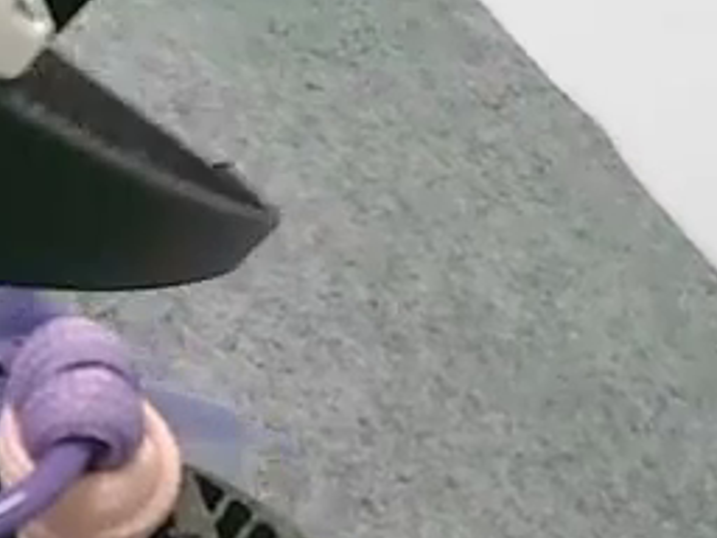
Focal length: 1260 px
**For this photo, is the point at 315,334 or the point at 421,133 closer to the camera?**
point at 315,334

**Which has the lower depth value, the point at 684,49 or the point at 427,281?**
point at 427,281

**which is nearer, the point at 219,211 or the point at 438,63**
point at 219,211

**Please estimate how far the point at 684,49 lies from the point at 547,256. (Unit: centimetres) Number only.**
11.5

